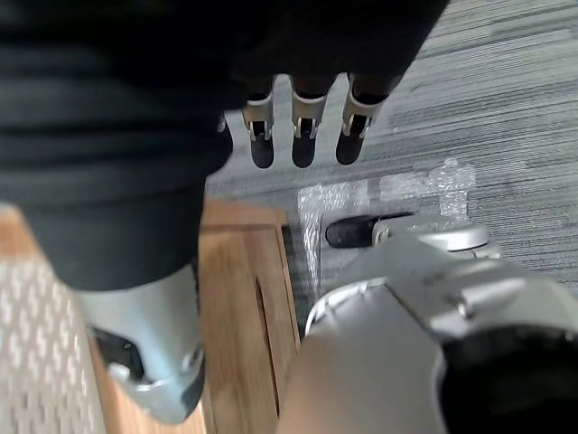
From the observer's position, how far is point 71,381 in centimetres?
22.1

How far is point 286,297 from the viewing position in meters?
0.58

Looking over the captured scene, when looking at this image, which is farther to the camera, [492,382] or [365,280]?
[365,280]

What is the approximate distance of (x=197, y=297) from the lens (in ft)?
0.26

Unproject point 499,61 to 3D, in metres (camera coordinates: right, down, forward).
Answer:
(0.452, -0.345, 0.558)

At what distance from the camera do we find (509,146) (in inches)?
21.95

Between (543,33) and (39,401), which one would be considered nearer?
(39,401)

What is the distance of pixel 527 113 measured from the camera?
0.55m

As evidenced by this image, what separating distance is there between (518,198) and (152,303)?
716 mm

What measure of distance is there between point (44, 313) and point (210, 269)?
0.464ft

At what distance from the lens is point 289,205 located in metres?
0.67

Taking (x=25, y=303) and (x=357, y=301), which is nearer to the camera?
(x=357, y=301)

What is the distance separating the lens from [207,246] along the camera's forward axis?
0.993ft

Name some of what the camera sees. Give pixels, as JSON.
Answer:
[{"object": "stool", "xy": [244, 308]}]

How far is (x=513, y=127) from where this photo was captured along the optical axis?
556 millimetres

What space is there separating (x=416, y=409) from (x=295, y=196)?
60.5 centimetres

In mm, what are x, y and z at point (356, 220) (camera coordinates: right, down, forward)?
(170, -17, 625)

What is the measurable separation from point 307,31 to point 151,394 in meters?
0.11
